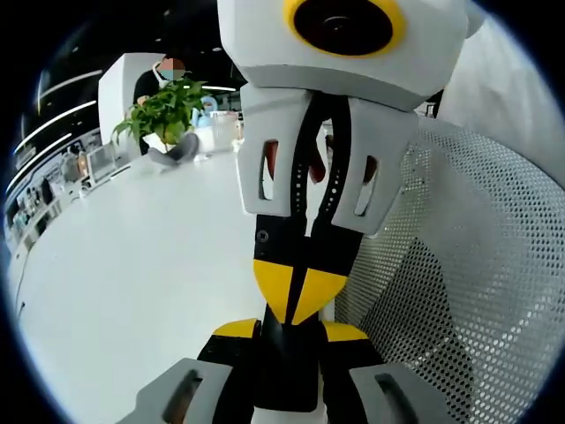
Depth order question: does the surface at (213,165) come after the surface at (282,270) going away from the camera? Answer yes or no.
yes
Depth order question: does the surface at (186,149) come after the surface at (173,199) going away from the camera? Answer yes or no.
yes
Depth order question: does the surface at (184,192) come after the surface at (158,330) going away from the camera? Answer yes or no.
yes
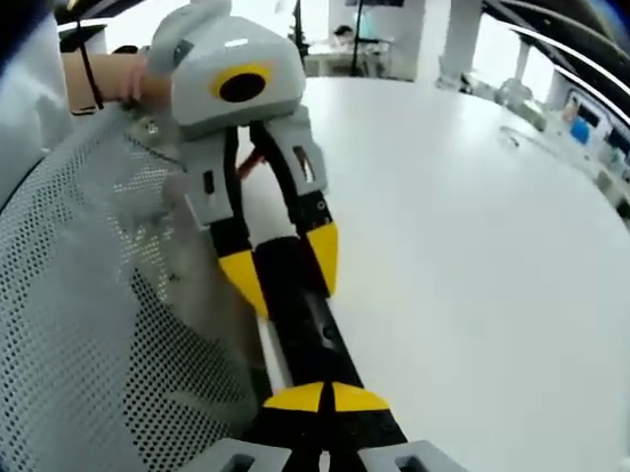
Depth order question: does the surface at (368,66) come after the surface at (179,91) going away from the camera? Answer yes or no.
yes
Depth order question: does the surface at (370,163) come after the surface at (384,391) going away from the camera? Answer yes or no.
yes
Depth order question: does the surface at (522,212) come after the surface at (457,298) going away from the camera? Answer yes or no.
yes
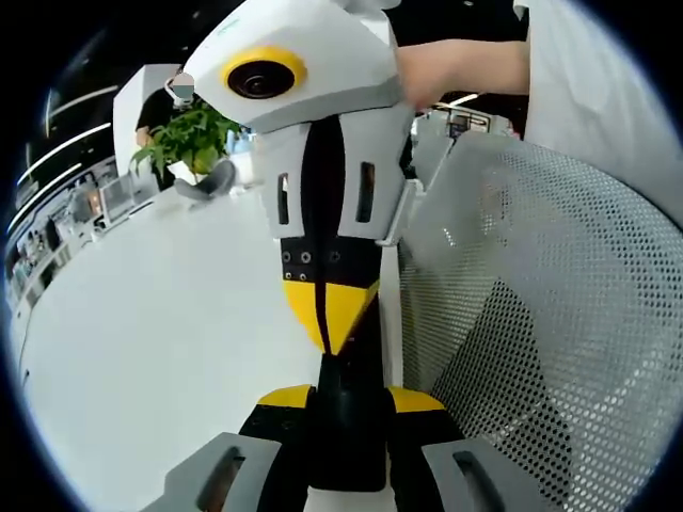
Depth order question: does the surface at (190,299) come after the surface at (323,111) going away from the camera? Answer yes or no.
yes
Depth order question: does the surface at (343,188) come after the surface at (413,354) going away from the camera? Answer yes or no.
no
Depth order question: does the surface at (537,200) come after the surface at (423,341) going away from the camera? Answer yes or no.
no
